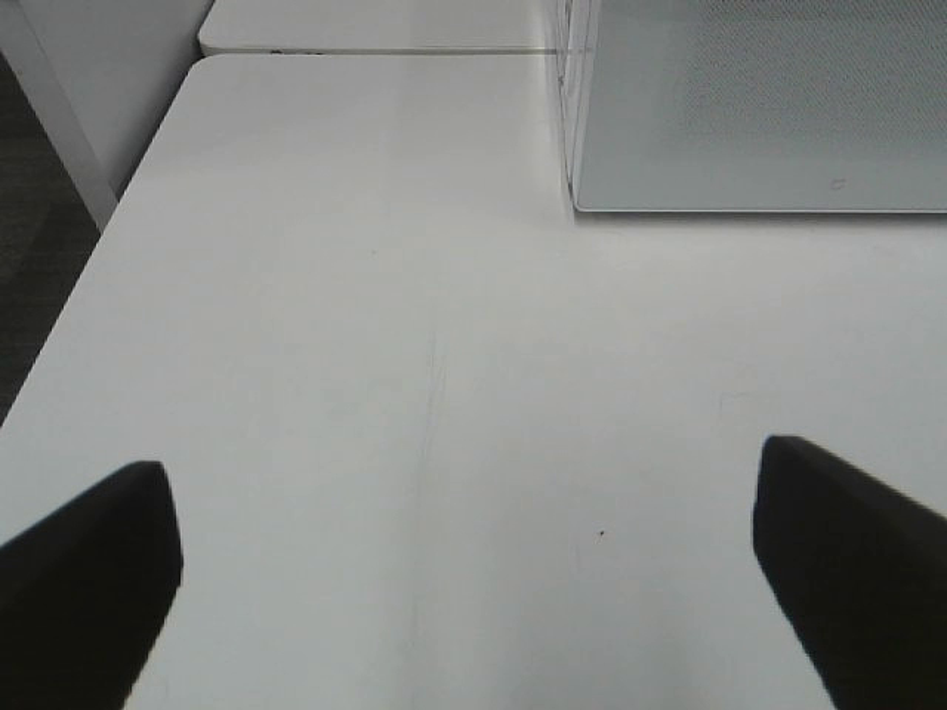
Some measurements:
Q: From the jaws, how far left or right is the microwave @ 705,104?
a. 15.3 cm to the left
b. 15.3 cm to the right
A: b
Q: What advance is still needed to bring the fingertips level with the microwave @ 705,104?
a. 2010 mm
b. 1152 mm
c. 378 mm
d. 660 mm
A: c
